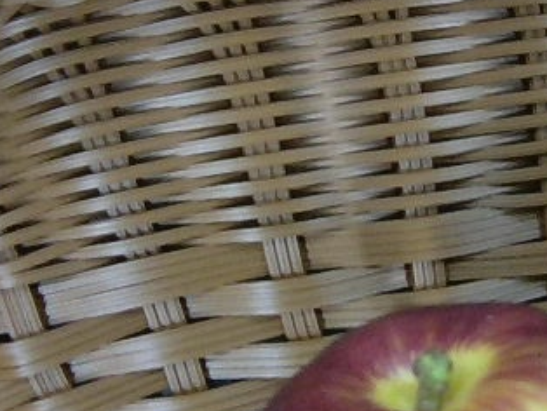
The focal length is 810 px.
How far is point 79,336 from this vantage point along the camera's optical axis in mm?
200

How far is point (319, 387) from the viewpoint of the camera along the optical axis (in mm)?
150

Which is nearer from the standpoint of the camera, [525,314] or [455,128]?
[525,314]

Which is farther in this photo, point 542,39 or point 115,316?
point 115,316

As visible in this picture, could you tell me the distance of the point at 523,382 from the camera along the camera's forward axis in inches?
5.36

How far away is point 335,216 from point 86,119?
61 millimetres

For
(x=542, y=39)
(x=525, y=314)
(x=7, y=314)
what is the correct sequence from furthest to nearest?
(x=7, y=314) > (x=542, y=39) > (x=525, y=314)

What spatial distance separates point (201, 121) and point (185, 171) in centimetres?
1.2

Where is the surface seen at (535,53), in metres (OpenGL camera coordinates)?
(0.060, 0.035, -0.180)

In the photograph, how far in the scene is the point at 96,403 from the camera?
8.00 inches

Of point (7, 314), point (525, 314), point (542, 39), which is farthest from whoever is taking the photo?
point (7, 314)

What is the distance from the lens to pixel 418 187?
18.9cm

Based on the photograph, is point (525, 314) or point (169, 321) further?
point (169, 321)

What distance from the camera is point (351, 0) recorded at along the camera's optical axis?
181 millimetres

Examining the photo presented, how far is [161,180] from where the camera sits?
192 mm

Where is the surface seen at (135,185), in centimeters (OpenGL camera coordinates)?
(-3.1, 0.5, -19.2)

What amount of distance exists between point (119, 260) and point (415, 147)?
7.4 cm

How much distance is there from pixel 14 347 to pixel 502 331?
0.377ft

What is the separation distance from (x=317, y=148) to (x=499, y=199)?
0.04 metres

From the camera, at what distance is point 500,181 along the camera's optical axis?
7.36 inches

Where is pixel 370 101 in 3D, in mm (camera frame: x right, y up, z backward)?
(22, 24, -184)

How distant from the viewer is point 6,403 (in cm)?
20.6

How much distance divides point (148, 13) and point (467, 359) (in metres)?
0.10
